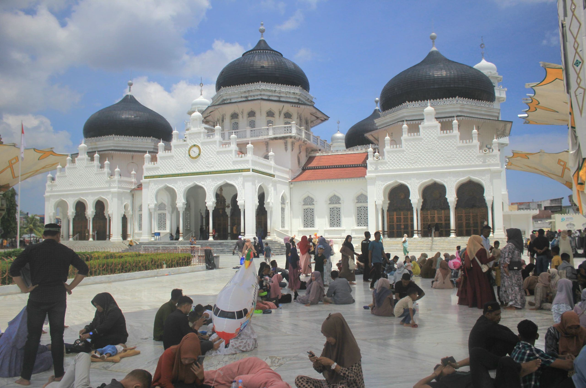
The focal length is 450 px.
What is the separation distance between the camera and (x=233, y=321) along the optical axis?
5.41 metres

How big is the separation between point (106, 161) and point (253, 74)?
38.3 feet

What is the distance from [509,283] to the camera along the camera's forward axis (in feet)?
25.9

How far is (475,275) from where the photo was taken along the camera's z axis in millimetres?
8055

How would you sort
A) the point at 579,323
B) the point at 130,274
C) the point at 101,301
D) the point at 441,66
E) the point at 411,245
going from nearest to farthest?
the point at 579,323 → the point at 101,301 → the point at 130,274 → the point at 411,245 → the point at 441,66

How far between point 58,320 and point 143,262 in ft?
33.7

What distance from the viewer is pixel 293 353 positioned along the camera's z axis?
550 centimetres

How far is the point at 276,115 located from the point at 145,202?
33.0ft

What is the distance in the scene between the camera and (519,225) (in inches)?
1022

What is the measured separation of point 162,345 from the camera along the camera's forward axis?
19.6 ft

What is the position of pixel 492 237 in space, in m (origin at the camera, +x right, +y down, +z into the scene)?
(9.36, 2.06, 20.94)

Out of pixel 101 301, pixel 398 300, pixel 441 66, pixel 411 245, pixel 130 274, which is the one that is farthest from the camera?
pixel 441 66

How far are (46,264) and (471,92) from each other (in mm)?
25498

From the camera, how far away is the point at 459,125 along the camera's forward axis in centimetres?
2559

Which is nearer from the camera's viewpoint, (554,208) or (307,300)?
(307,300)

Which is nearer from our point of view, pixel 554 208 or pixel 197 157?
pixel 197 157

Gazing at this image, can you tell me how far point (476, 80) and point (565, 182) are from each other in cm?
986

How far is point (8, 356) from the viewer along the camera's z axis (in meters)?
4.87

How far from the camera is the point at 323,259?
35.6 feet

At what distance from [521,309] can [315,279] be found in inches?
146

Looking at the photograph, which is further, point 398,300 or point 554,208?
point 554,208

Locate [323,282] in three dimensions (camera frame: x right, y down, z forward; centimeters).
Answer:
(73, 213, 1070)

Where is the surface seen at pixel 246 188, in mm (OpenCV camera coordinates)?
(-2493, -272, 24141)
